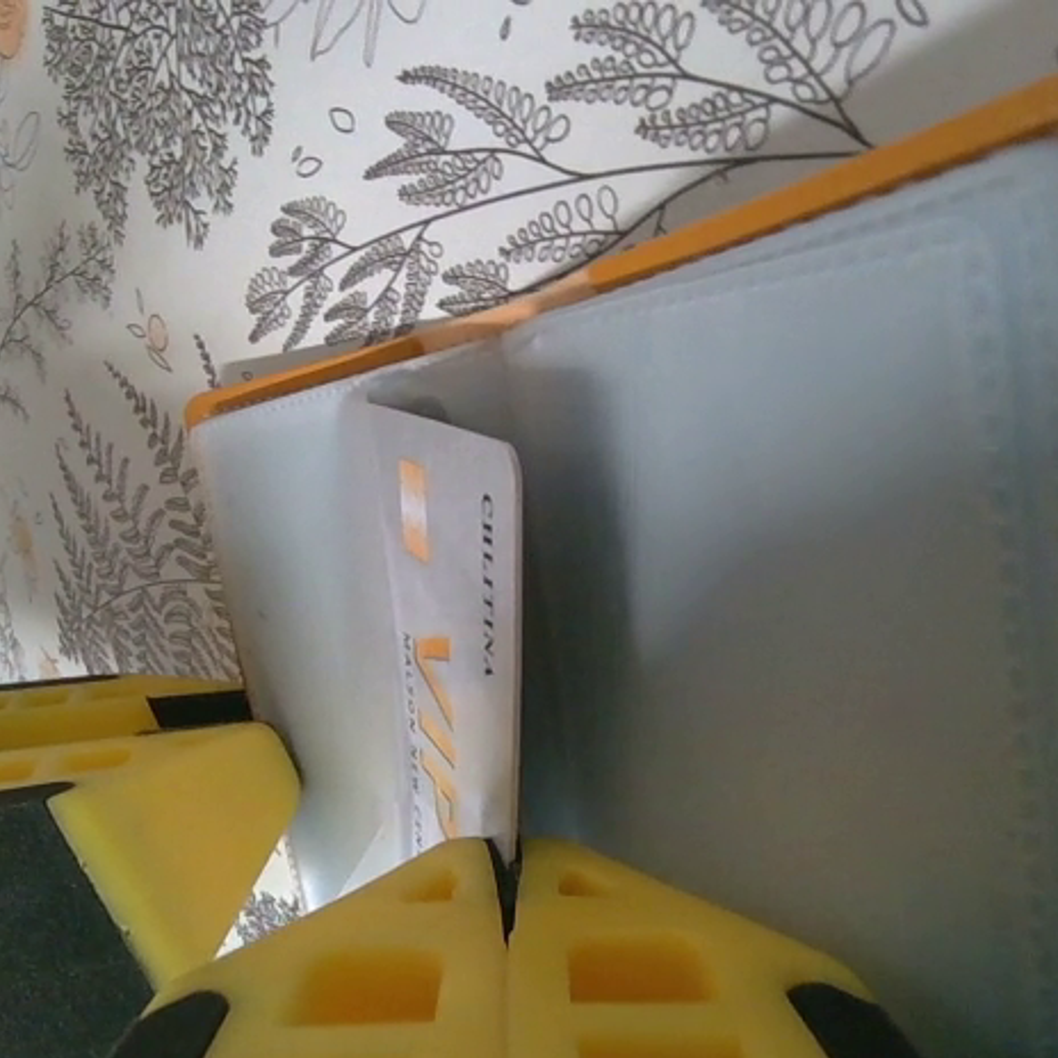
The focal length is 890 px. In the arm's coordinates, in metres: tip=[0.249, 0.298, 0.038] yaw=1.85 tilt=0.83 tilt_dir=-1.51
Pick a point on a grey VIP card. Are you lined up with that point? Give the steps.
Grey VIP card: pixel (454, 662)
Spot straight below the gripper: (592, 832)
Error right in the picture ≈ -0.012 m
Error up in the picture ≈ 0.021 m
Picture right, in the arm's axes = (cos(yaw), sin(yaw)) = (cos(1.85), sin(1.85)) = (-0.276, 0.961)
Picture up, in the arm's axes = (-sin(yaw), cos(yaw)) = (-0.961, -0.276)
Move = error right × picture right + error up × picture up = -0.012 × (-0.276, 0.961) + 0.021 × (-0.961, -0.276) = (-0.017, -0.017) m
Goal = tip + move = (0.249, 0.298) + (-0.017, -0.017) = (0.232, 0.281) m
Distance to move = √((-0.017)² + (-0.017)²) = 0.024 m
Lined up (within 0.02 m)? 0.024 ≥ 0.02, so no
